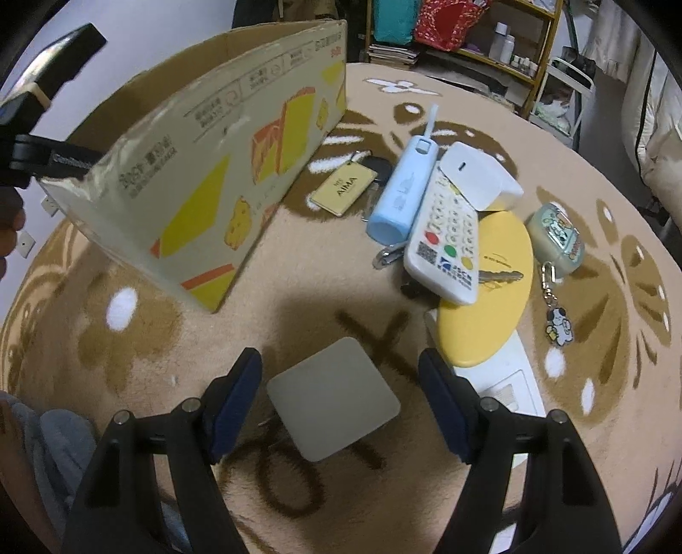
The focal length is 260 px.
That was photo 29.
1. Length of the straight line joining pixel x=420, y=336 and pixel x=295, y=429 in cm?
8.5
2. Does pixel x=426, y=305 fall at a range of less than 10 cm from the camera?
No.
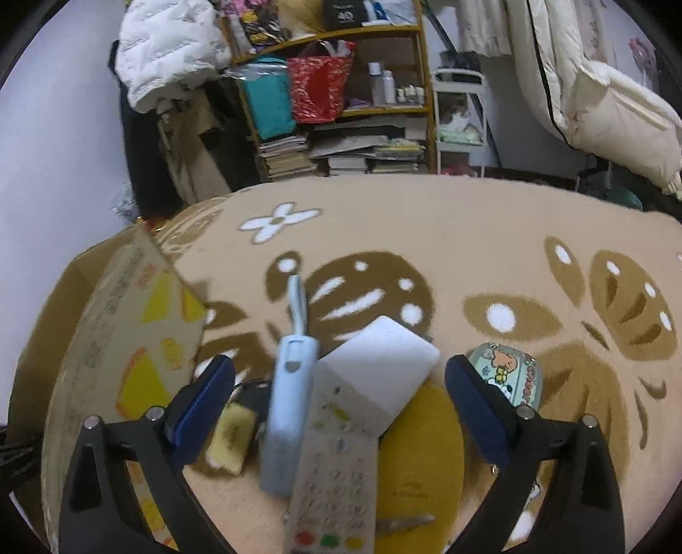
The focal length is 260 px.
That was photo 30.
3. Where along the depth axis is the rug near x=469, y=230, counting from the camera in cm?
25.4
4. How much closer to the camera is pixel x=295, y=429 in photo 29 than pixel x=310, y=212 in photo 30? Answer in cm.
21.7
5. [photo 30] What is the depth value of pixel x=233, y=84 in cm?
81.2
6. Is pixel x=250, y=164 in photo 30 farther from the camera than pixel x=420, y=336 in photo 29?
Yes.
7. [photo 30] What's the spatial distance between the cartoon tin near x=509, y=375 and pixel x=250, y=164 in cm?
118.4
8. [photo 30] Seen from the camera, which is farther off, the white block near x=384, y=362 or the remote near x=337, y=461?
white block
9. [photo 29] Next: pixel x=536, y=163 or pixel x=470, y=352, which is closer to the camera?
pixel x=470, y=352
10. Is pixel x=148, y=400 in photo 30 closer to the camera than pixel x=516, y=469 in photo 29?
No.
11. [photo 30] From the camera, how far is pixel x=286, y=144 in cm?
89.0
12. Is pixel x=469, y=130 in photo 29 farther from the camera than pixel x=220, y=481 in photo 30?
Yes.
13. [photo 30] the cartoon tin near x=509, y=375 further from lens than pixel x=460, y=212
No.
